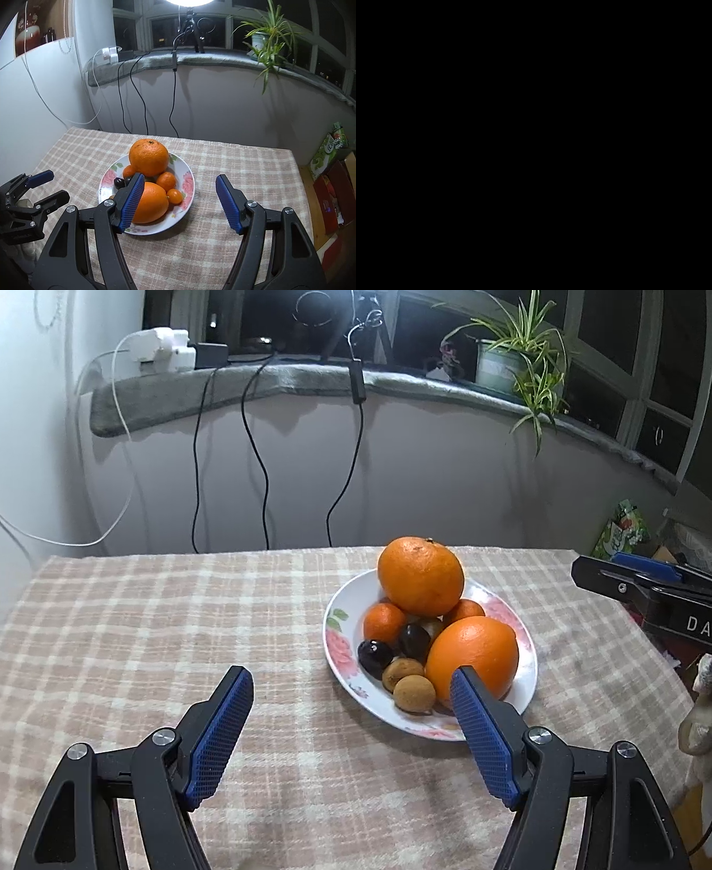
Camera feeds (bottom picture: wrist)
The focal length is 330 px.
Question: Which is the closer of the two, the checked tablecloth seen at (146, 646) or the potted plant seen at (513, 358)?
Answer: the checked tablecloth

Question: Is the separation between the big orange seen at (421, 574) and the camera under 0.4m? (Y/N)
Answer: Y

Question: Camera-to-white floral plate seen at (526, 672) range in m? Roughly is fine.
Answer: 0.23m

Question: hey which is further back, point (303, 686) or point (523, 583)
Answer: point (523, 583)

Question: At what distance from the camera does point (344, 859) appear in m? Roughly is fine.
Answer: 0.14m

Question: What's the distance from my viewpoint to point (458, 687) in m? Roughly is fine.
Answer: 0.11m

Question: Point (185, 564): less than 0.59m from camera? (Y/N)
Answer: Y

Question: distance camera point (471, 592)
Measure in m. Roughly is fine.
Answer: 0.30m

